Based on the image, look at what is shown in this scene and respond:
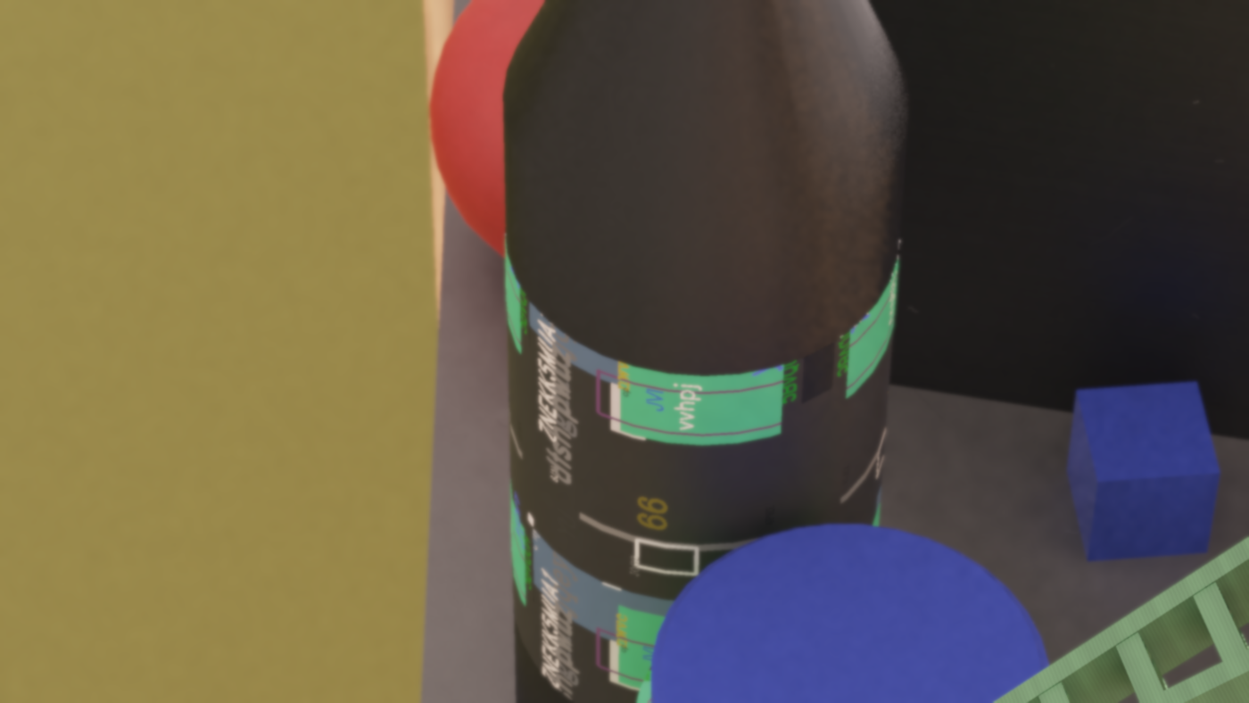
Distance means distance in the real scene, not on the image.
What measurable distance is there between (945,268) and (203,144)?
1230 mm

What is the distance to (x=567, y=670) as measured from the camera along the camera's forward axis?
2.896ft

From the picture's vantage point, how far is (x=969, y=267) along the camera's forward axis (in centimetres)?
97.0

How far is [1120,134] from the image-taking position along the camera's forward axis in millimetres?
930

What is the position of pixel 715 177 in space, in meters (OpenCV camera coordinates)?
(0.016, -0.031, 0.770)

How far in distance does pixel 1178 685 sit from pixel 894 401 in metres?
0.491

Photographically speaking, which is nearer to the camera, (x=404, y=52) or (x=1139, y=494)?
(x=1139, y=494)

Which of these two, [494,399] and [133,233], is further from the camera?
[133,233]

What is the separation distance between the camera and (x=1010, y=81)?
92.6 cm

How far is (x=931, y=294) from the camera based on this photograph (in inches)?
38.52

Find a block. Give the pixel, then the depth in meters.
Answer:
(1142, 471), 0.949 meters

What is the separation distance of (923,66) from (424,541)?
108.3 cm

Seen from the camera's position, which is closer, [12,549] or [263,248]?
[12,549]

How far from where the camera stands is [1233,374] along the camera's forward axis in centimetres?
97.7

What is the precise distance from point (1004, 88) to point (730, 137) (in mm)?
173

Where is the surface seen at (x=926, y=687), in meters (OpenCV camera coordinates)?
(0.056, 0.063, 0.803)

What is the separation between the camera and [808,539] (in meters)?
0.828

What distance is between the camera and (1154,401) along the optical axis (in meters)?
0.963
